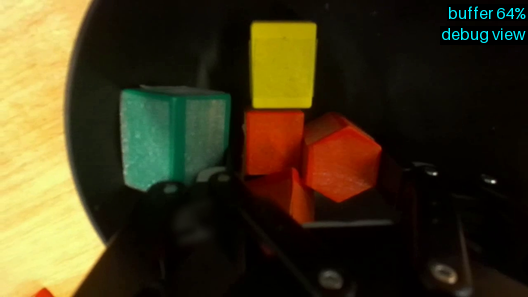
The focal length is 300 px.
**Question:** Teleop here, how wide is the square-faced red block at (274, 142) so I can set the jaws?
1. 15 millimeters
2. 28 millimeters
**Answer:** 2

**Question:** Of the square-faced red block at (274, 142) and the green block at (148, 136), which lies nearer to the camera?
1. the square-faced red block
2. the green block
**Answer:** 2

